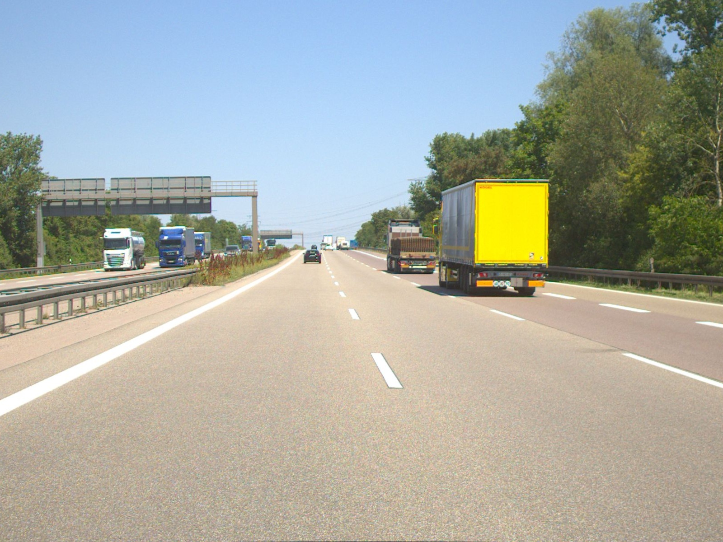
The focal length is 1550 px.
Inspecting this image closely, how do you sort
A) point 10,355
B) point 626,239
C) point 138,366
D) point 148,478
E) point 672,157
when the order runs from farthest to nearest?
point 626,239
point 672,157
point 10,355
point 138,366
point 148,478

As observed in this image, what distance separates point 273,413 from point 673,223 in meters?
50.4

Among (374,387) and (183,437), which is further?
(374,387)

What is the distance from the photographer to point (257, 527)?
856 centimetres

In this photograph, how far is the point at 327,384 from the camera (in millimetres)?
17738

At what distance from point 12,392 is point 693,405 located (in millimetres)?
7114

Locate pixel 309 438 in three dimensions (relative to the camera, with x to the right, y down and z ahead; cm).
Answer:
(-42, 135, 1254)

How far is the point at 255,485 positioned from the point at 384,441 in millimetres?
2459

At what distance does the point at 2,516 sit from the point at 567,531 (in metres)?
3.21

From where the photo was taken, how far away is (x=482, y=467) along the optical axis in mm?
11031

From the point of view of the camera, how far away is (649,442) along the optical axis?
12.6m

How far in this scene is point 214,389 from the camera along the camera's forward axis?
667 inches

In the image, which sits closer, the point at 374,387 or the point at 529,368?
the point at 374,387

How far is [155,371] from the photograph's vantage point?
19372mm

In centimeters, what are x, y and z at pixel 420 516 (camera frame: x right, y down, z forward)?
(34, 141, 893)

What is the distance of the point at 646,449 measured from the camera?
12.1m

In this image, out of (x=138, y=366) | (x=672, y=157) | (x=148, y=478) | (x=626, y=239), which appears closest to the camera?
(x=148, y=478)

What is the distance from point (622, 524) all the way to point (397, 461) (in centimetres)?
277

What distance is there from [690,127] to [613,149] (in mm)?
12500

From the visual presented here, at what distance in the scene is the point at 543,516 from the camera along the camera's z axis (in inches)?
355

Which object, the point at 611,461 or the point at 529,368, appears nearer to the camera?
the point at 611,461

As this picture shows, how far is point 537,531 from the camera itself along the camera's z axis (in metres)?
8.47

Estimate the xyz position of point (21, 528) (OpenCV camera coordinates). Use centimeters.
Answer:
(-186, 140, 847)
